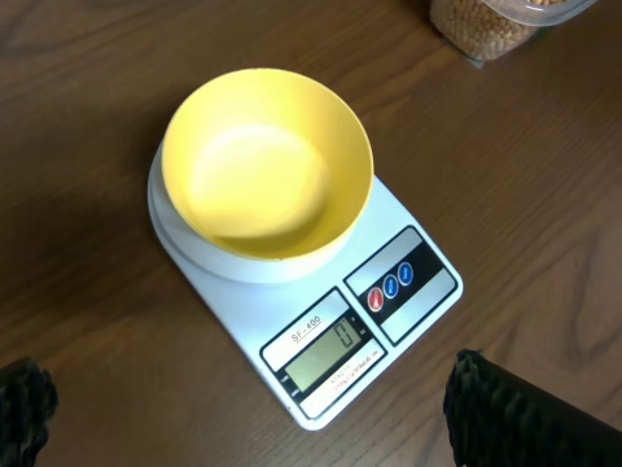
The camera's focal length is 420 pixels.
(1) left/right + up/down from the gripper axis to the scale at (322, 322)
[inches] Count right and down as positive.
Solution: [1.8, 3.9]
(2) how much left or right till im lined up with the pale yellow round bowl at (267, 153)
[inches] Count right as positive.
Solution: 0.4
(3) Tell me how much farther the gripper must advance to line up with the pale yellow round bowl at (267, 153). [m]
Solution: 0.210
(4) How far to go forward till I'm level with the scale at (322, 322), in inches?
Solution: 5.9
